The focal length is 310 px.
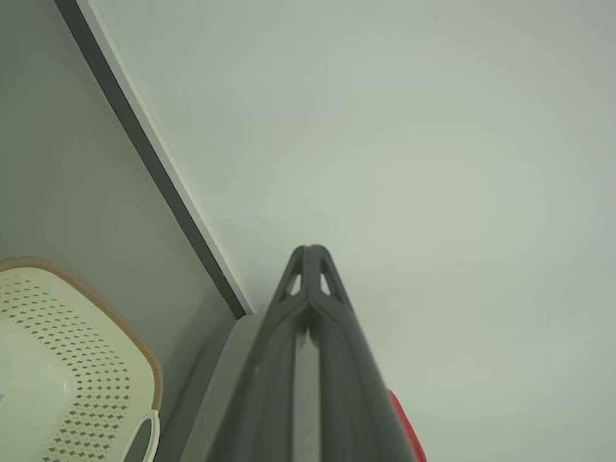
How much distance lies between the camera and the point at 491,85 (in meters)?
0.437

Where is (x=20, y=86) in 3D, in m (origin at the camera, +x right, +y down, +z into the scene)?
(-0.409, -0.207, 0.422)

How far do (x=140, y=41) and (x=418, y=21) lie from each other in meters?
0.441

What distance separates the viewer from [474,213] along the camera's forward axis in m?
0.535

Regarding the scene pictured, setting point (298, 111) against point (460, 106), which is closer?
point (460, 106)

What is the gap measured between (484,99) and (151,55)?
0.537 meters

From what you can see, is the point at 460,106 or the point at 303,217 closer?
the point at 460,106

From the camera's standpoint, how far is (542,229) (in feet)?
1.720

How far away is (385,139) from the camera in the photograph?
531 mm

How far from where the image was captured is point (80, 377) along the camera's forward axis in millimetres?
413

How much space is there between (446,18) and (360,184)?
0.897 ft

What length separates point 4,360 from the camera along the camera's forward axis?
36.7 centimetres

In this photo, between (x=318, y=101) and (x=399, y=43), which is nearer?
(x=399, y=43)

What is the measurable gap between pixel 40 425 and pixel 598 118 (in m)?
0.891

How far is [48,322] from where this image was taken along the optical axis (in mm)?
356

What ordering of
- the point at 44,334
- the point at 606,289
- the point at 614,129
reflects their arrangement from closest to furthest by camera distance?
the point at 44,334
the point at 614,129
the point at 606,289

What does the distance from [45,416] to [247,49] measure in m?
0.626

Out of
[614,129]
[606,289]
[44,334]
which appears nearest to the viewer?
[44,334]

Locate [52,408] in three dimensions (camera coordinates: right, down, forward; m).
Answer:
(-0.361, 0.251, 0.405)

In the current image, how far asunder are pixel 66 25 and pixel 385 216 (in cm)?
64.5

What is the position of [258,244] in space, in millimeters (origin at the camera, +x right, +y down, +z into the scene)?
(-110, 30, 712)

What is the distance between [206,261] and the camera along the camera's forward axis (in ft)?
2.434

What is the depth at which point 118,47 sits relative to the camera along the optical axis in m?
0.516
